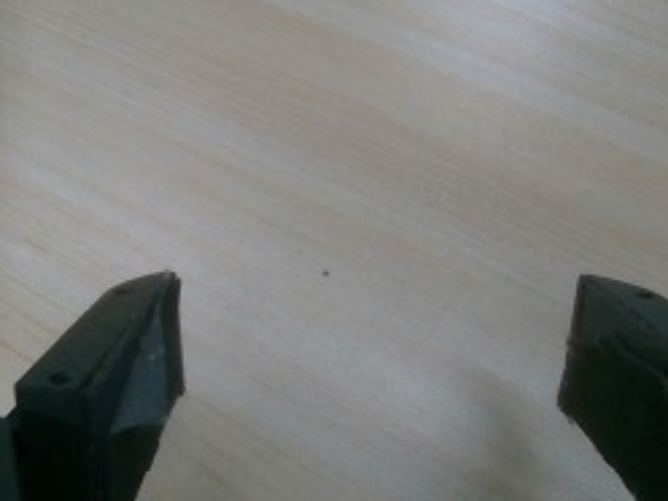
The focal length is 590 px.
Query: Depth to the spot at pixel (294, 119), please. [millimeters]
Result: around 157 millimeters
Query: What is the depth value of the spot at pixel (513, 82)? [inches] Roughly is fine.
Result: around 7 inches
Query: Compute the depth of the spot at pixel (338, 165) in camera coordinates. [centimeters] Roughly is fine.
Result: around 15 centimeters
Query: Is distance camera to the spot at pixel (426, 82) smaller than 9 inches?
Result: yep
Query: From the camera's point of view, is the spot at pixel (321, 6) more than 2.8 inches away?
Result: yep
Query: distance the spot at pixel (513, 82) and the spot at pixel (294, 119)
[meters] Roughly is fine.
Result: around 0.06 meters
